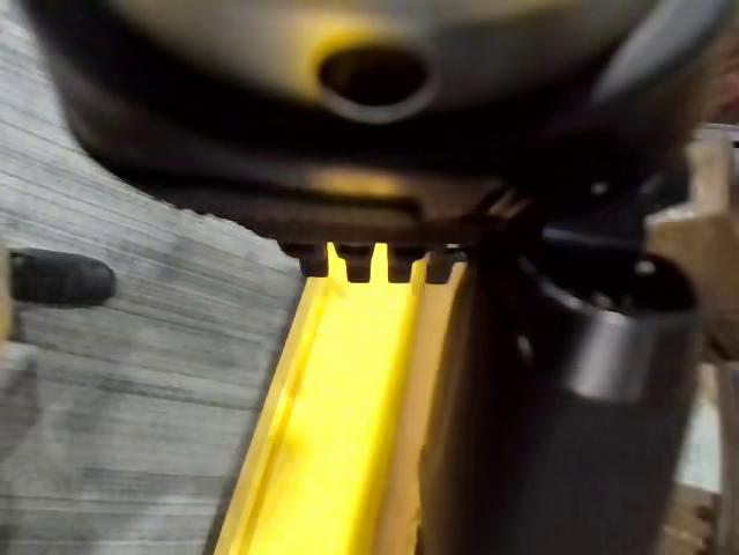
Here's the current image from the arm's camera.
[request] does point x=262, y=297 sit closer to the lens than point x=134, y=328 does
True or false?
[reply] false
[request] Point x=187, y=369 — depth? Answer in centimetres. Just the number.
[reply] 57.1
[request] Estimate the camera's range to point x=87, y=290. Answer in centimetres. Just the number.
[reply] 48.2
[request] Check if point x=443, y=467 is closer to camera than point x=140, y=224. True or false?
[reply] true
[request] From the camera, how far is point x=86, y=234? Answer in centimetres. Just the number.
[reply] 51.1
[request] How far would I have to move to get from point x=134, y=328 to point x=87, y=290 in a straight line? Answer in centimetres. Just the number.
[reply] 8.4
